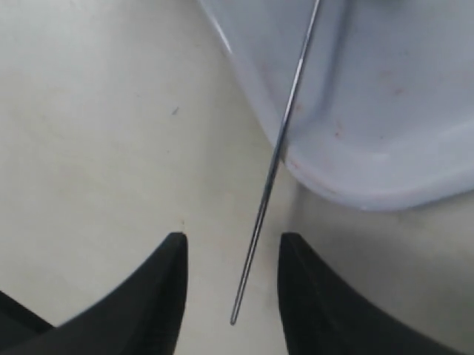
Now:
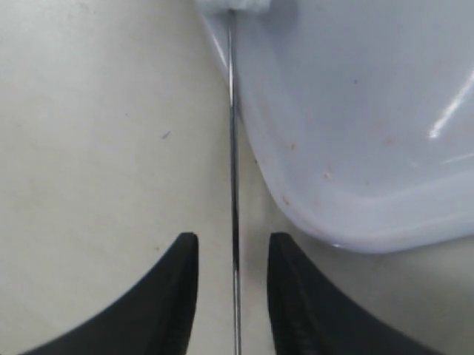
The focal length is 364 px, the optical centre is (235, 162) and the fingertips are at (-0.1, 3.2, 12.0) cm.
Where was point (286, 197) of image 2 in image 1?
[295, 161]
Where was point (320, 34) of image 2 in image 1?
out of view
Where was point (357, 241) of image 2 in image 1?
[372, 199]
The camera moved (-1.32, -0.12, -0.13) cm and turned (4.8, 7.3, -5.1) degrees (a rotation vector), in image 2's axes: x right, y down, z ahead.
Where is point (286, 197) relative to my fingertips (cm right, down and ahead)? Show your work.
Same point in image 1: (295, 161)
Lens distortion: small
Corrected for the turn = (295, 161) rotated by (-4.8, -7.3, 5.1) degrees = (247, 195)
Shift in x = 247 - 286 = -39 px
Pixels from centre = 247 - 235 = 12 px
Depth = (focal length · move right - pixels from centre · move ahead) / shift = (364 · (-1.32) - 12 · (-0.13)) / (-39) = (-480.48 - (-1.56)) / (-39) = -478.92 / (-39) = 12.3 cm
Right of the camera = (x - centre x) · depth / focal length = (286 - 235) · 12.3 / 364 = 1.7 cm
Down from the camera = (y - centre y) · depth / focal length = (197 - 162) · 12.3 / 364 = 1.2 cm
From the fingertips = (right, down, depth) - fingertips = (1.7, 1.2, 12.3) - (-0.1, 3.2, 12.0) = (1.8, -2.0, 0.3) cm
Between the fingers? no
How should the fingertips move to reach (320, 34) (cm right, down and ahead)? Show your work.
Same point in image 1: out of view, so can't triangulate
Depth by eye ≈ 11.7 cm
Right of the camera = (x - centre x) · depth / focal length = (320 - 235) · 11.7 / 364 = 2.7 cm
Down from the camera = (y - centre y) · depth / focal length = (34 - 162) · 11.7 / 364 = -4.1 cm
From the fingertips = (right, down, depth) - fingertips = (2.7, -4.1, 11.7) - (-0.1, 3.2, 12.0) = (2.8, -7.3, -0.3) cm
Between the fingers? no
